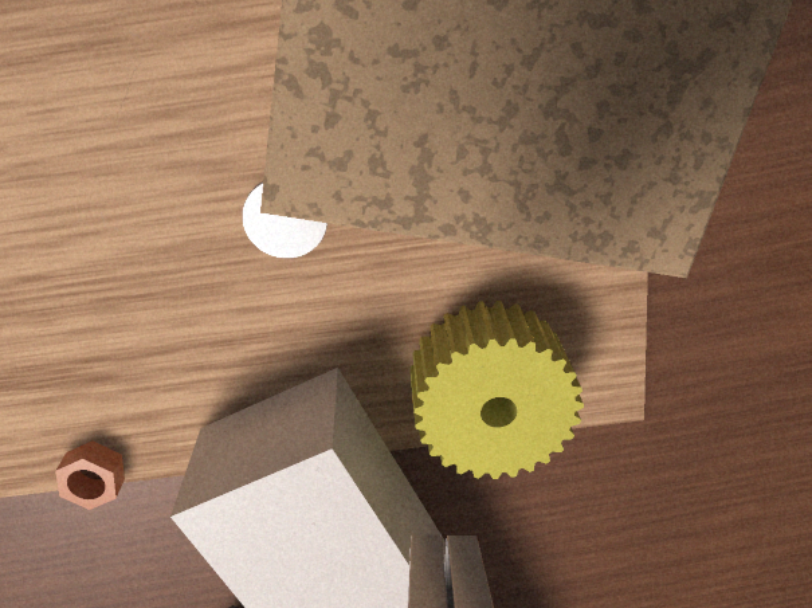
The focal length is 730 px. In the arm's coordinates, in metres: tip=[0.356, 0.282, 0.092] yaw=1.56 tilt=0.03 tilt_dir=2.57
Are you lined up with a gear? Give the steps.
Gear: pixel (485, 371)
Spot straight below the gripper: (406, 294)
Offset right in the image ~ 0.019 m
Offset up in the image ~ -0.011 m
Image right, in the arm's axes = (cos(yaw), sin(yaw)) = (cos(1.56), sin(1.56)) = (0.011, 1.000)
Image up, in the arm's axes = (-sin(yaw), cos(yaw)) = (-1.000, 0.011)
Move = offset right * image right + offset up * image up = 0.019 * (0.011, 1.000) + (-0.011) * (-1.000, 0.011) = (0.011, 0.019) m
Goal = tip + move = (0.356, 0.282) + (0.011, 0.019) = (0.367, 0.301) m
Length of the move = sqrt(0.011**2 + 0.019**2) = 0.022 m
Lined up (within 0.02 m)? 0.022 >= 0.02, so no
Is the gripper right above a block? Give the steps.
Block: pixel (302, 503)
Spot straight below the gripper: (406, 294)
Offset right in the image ~ -0.025 m
Offset up in the image ~ -0.040 m
Image right, in the arm's axes = (cos(yaw), sin(yaw)) = (cos(1.56), sin(1.56)) = (0.011, 1.000)
Image up, in the arm's axes = (-sin(yaw), cos(yaw)) = (-1.000, 0.011)
Move = offset right * image right + offset up * image up = -0.025 * (0.011, 1.000) + (-0.040) * (-1.000, 0.011) = (0.040, -0.025) m
Goal = tip + move = (0.356, 0.282) + (0.040, -0.025) = (0.396, 0.257) m
Length of the move = sqrt(0.040**2 + (-0.025)**2) = 0.047 m
Lined up (within 0.02 m)? 0.047 >= 0.02, so no
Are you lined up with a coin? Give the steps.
Coin: pixel (279, 230)
Spot straight below the gripper: (406, 294)
Offset right in the image ~ -0.032 m
Offset up in the image ~ 0.018 m
Image right, in the arm's axes = (cos(yaw), sin(yaw)) = (cos(1.56), sin(1.56)) = (0.011, 1.000)
Image up, in the arm's axes = (-sin(yaw), cos(yaw)) = (-1.000, 0.011)
Move = offset right * image right + offset up * image up = -0.032 * (0.011, 1.000) + 0.018 * (-1.000, 0.011) = (-0.018, -0.032) m
Goal = tip + move = (0.356, 0.282) + (-0.018, -0.032) = (0.338, 0.250) m
Length of the move = sqrt((-0.018)**2 + (-0.032)**2) = 0.037 m
Lined up (within 0.02 m)? 0.037 >= 0.02, so no
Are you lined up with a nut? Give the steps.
Nut: pixel (85, 485)
Spot straight below the gripper: (406, 294)
Offset right in the image ~ -0.092 m
Offset up in the image ~ -0.063 m
Image right, in the arm's axes = (cos(yaw), sin(yaw)) = (cos(1.56), sin(1.56)) = (0.011, 1.000)
Image up, in the arm's axes = (-sin(yaw), cos(yaw)) = (-1.000, 0.011)
Move = offset right * image right + offset up * image up = -0.092 * (0.011, 1.000) + (-0.063) * (-1.000, 0.011) = (0.062, -0.093) m
Goal = tip + move = (0.356, 0.282) + (0.062, -0.093) = (0.418, 0.189) m
Length of the move = sqrt(0.062**2 + (-0.093)**2) = 0.112 m
Lined up (within 0.02 m)? 0.112 >= 0.02, so no
